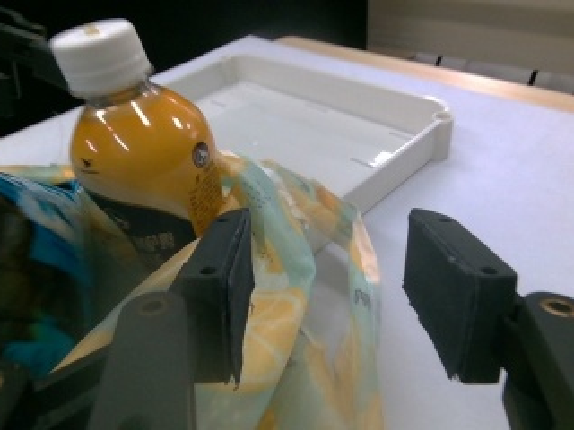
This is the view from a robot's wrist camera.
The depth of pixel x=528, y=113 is 352 mm.
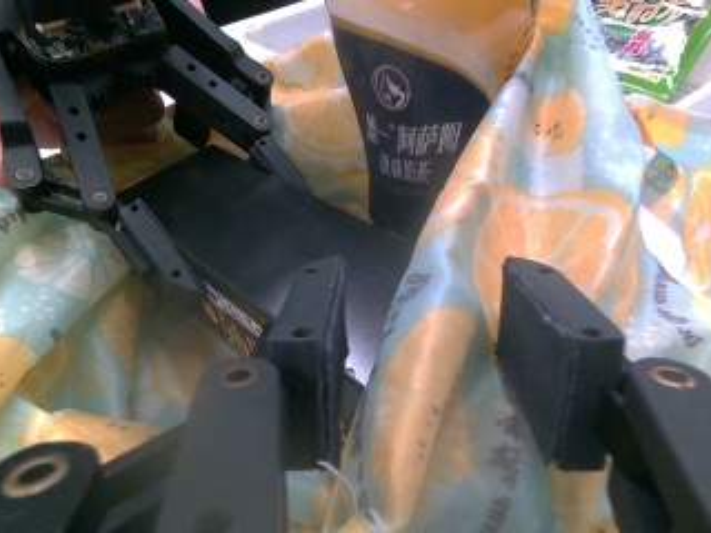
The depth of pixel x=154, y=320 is 212 mm.
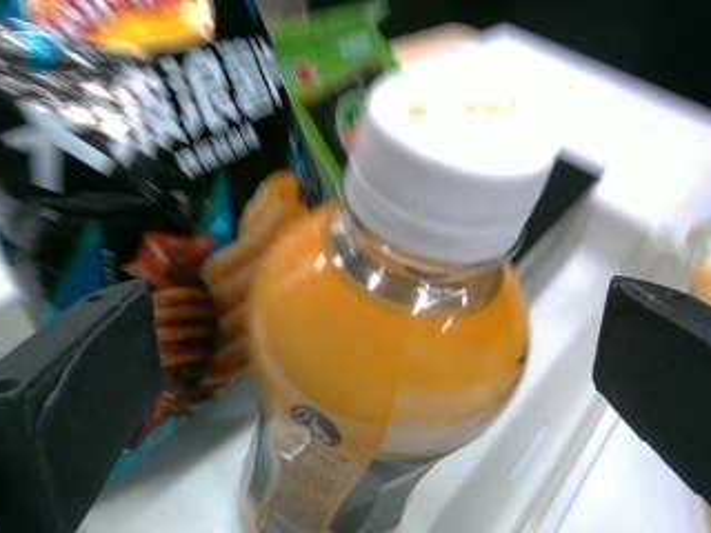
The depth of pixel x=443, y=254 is 86 mm.
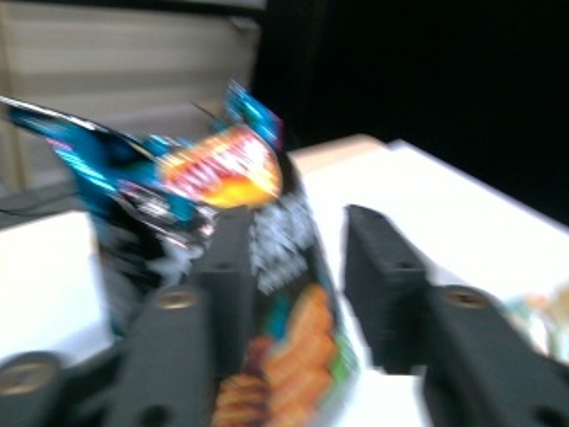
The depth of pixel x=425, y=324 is 74 mm.
